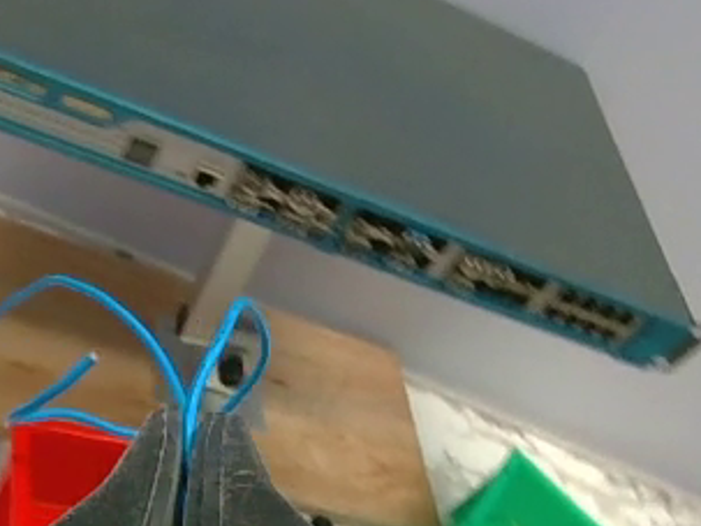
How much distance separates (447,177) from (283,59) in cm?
11.8

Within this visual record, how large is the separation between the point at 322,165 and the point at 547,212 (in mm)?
162

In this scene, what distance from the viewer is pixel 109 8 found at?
482 millimetres

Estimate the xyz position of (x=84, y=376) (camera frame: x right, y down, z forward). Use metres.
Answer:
(-0.203, 0.086, 0.671)

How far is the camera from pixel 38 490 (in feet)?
1.868

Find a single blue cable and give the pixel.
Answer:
[91, 293]

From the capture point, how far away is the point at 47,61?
42.3 cm

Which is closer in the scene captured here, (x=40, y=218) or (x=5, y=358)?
(x=5, y=358)

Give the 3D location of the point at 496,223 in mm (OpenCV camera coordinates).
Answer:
(81, -22, 531)

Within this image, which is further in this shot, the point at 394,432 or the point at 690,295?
the point at 690,295

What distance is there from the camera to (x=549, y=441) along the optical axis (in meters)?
0.999

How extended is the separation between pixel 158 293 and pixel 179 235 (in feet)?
0.240

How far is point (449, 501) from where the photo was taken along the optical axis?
0.831m

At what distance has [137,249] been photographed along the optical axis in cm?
84.4

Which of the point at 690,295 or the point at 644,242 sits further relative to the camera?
the point at 690,295

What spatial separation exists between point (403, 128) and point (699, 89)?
349mm

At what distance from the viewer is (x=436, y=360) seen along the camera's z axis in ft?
3.113

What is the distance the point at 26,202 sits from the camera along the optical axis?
0.802m
